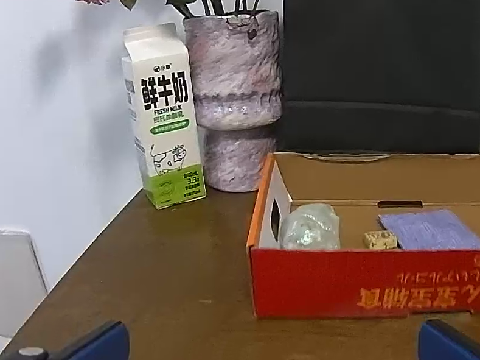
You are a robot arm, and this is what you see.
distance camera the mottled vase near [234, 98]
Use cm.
Close to 55.7 cm.
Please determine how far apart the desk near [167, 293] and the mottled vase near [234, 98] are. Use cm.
About 26.2 cm apart.
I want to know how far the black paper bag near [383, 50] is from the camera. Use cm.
It's 51.7 cm away.
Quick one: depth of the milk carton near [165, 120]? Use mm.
Somewhere near 550 mm.
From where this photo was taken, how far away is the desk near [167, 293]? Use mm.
The depth is 425 mm.
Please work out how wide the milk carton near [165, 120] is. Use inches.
The milk carton near [165, 120]: about 3.1 in.
